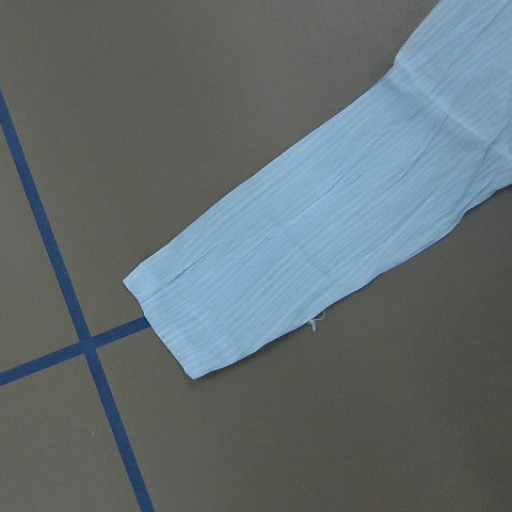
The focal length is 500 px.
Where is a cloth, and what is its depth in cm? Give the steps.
Position in the image: (386, 176)
Endpoints: (313, 131), (419, 251)
Size in the image = √((419 - 313)² + (251 - 131)²) = 160 px
Physical size ≈ 13.2 cm
Distance from the camera = focal length · physical size / size in the image = 500 · 13.2 / 160 = 41.2 cm
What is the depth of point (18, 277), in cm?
41.2
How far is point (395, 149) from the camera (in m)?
0.414
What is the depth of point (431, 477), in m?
0.389
